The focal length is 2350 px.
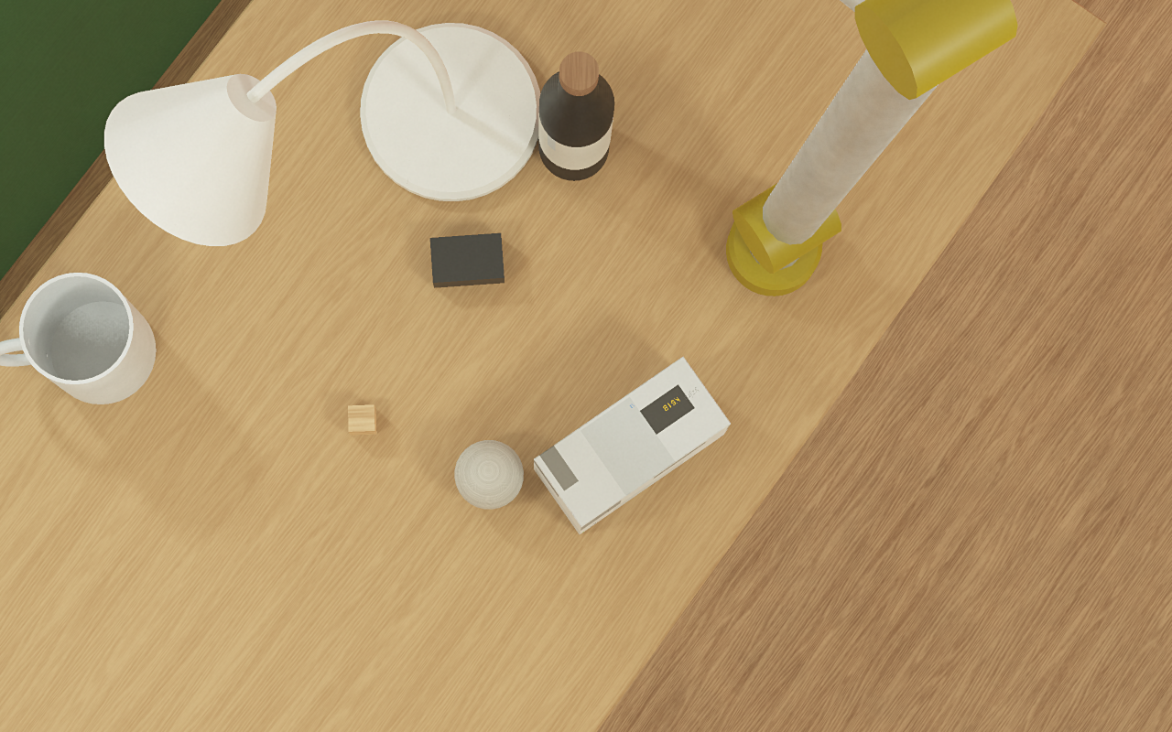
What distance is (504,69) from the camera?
6.532ft

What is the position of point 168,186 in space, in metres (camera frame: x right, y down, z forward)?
(-0.291, -0.126, 1.641)

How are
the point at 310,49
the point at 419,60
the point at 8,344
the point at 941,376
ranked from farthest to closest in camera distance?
the point at 941,376 → the point at 419,60 → the point at 8,344 → the point at 310,49

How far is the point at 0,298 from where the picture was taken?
2.82 metres

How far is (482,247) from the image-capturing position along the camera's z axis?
1.96 meters

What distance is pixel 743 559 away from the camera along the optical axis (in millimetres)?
2788

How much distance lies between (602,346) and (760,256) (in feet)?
0.58

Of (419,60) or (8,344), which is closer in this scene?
(8,344)

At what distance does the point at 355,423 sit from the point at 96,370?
223mm

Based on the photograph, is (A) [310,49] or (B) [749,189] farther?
(B) [749,189]

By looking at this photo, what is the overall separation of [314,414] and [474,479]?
15.8 centimetres

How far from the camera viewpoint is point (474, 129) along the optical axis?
6.504 feet

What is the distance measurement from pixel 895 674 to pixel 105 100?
1.14 m

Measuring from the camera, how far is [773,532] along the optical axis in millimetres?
2794

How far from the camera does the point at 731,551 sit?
2789 millimetres

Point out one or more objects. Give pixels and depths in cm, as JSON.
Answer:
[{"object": "block", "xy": [467, 260], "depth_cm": 196.0}, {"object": "mug", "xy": [84, 339], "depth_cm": 196.1}]

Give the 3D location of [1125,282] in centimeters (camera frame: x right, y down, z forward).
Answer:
(65.4, -10.2, 285.1)

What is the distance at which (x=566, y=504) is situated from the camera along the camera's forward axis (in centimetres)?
187.9
